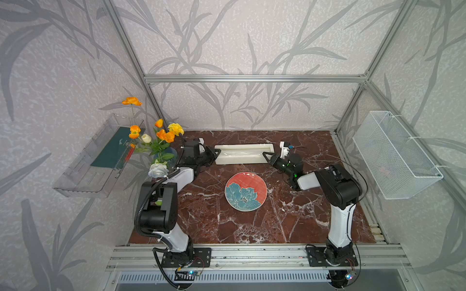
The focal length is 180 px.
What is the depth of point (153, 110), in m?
1.095
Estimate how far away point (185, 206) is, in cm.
89.9
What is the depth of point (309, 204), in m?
0.905
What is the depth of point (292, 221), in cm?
84.8
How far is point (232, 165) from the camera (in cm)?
105.4
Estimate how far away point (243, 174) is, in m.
0.989
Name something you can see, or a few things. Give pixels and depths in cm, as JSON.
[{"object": "red plate with teal flower", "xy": [245, 191], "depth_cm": 93.4}, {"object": "blue glass vase", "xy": [170, 150], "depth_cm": 93.2}, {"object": "red pen", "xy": [131, 150], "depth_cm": 71.4}, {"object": "artificial flower bouquet", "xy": [162, 137], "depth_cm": 73.8}]
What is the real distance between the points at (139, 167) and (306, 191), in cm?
89.8
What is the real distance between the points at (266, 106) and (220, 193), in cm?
59.7
